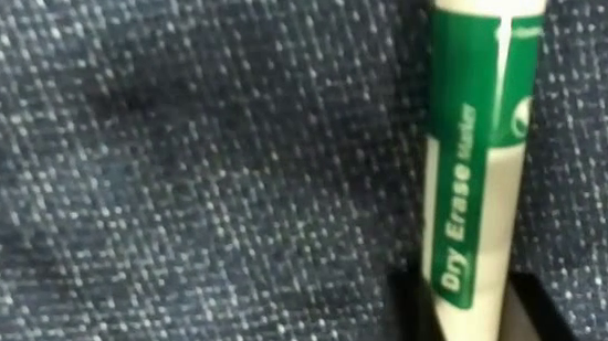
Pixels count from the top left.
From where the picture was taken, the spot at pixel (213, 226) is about 6.6 in away.
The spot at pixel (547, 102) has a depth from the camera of 6.4 in.
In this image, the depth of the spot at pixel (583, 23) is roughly 6.2 in.
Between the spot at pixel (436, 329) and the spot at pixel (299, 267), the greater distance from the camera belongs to the spot at pixel (299, 267).
